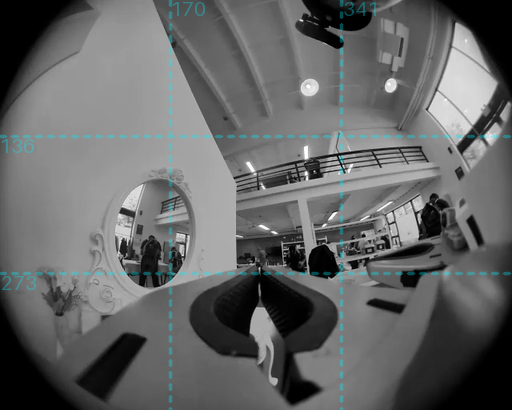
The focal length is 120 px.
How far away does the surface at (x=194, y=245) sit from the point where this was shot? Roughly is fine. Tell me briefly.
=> Maybe 0.7 m.
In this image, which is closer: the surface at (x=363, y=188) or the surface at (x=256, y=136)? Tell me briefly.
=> Closer: the surface at (x=363, y=188)
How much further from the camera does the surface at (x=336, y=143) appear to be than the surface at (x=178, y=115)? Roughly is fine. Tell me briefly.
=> 3.8 m.
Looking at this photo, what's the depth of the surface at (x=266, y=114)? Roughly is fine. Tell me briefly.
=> 4.1 m from the camera.
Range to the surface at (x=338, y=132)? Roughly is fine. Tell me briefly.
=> About 4.1 m from the camera.
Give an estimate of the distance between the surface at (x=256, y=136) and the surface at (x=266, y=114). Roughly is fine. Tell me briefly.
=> ~1.0 m
